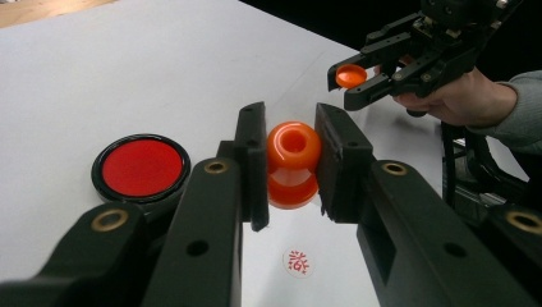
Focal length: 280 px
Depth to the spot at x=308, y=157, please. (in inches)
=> About 3.7 in
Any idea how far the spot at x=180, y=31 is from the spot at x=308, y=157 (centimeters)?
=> About 36.7 cm
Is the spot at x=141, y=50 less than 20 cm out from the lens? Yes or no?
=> No
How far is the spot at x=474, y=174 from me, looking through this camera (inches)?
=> About 31.9 in
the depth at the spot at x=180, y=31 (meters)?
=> About 0.388 m
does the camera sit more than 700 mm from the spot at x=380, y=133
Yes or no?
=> No
